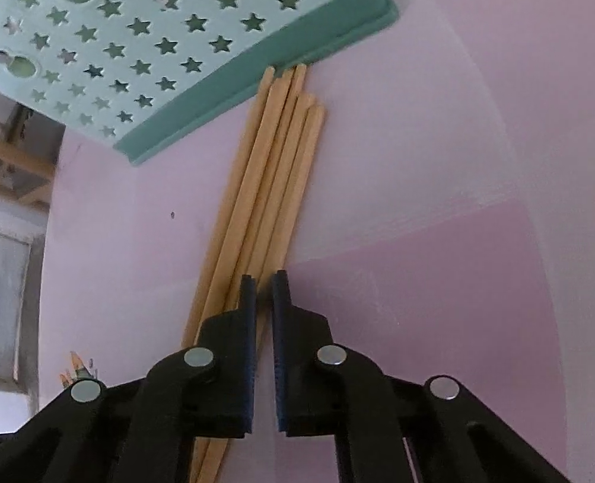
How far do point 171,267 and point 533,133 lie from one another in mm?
164

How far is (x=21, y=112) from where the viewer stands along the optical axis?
116.3 cm

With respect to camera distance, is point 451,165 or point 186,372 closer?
point 186,372

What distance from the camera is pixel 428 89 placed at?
0.120 meters

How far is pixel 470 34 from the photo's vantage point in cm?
11.3

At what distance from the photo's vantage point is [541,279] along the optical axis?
8.7cm

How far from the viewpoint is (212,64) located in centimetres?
15.6

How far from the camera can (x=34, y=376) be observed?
1.326 m

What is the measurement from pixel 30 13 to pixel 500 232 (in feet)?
0.649

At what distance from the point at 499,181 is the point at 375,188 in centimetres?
4.3

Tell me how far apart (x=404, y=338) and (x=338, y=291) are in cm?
2.8

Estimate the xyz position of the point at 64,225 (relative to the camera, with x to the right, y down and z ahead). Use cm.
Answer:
(-19.7, -0.9, 26.6)

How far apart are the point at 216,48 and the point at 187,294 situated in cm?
11.5

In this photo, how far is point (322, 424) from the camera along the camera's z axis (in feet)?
0.242

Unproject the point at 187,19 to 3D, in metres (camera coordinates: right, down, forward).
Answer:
(-0.046, -0.095, 0.130)

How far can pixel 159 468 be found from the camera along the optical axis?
53 millimetres

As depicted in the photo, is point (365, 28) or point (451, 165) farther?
point (365, 28)

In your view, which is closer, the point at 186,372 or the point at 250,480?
the point at 186,372

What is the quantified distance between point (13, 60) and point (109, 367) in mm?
174

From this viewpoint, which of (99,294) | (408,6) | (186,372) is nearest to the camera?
(186,372)

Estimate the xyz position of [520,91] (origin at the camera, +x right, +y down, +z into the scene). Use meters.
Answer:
(0.078, -0.047, 0.100)

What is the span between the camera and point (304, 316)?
10.2 centimetres

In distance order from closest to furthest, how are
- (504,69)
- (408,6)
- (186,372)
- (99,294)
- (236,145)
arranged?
1. (186,372)
2. (504,69)
3. (408,6)
4. (236,145)
5. (99,294)
